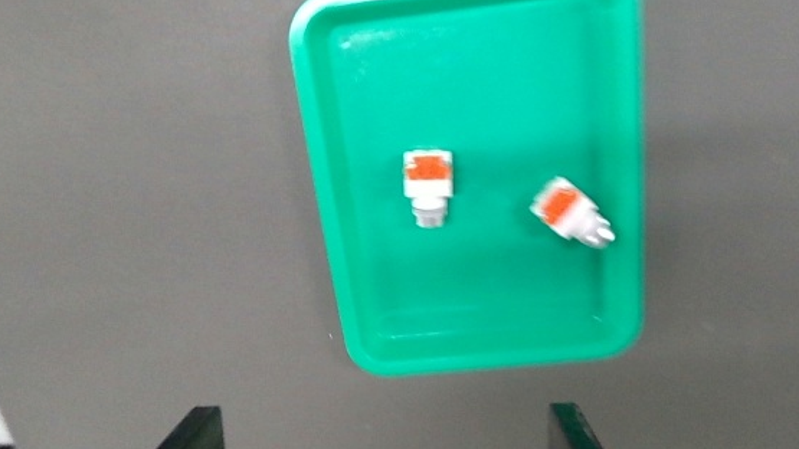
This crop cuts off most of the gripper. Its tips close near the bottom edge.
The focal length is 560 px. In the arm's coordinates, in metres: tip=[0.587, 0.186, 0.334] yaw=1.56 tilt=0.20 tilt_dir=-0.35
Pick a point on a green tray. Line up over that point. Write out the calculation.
Green tray: pixel (507, 66)
Going straight down, the gripper lands at: (435, 202)
Error right in the picture ~ 0.058 m
Error up in the picture ~ 0.107 m
Picture right, in the arm's axes = (cos(yaw), sin(yaw)) = (cos(1.56), sin(1.56)) = (0.011, 1.000)
Picture up, in the arm's axes = (-sin(yaw), cos(yaw)) = (-1.000, 0.011)
Move = error right * picture right + error up * picture up = 0.058 * (0.011, 1.000) + 0.107 * (-1.000, 0.011) = (-0.106, 0.059) m
New position = tip + move = (0.587, 0.186) + (-0.106, 0.059) = (0.481, 0.245) m
Length of the move = sqrt((-0.106)**2 + 0.059**2) = 0.121 m
Lined up before the move (within 0.02 m)? 0.121 >= 0.02, so no
